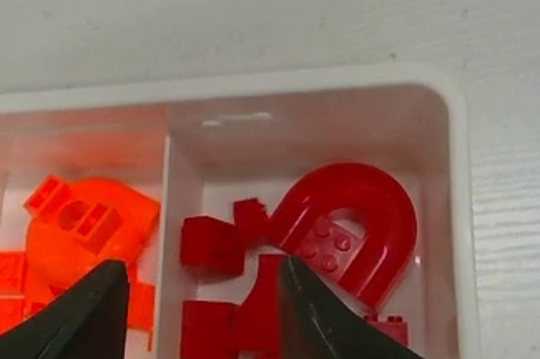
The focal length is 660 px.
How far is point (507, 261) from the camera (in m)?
0.218
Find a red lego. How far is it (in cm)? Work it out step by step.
Position in the image: (208, 344)
Opposite edges: (182, 332), (232, 334)
Apparent size = √((232 - 182)² + (334 - 332)²) = 50 px
Physical size ≈ 1.7 cm
Depth = focal length × physical size / apparent size = 660 × 1.7 / 50 = 22.4 cm
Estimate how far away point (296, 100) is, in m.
0.192
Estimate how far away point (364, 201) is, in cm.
21.4
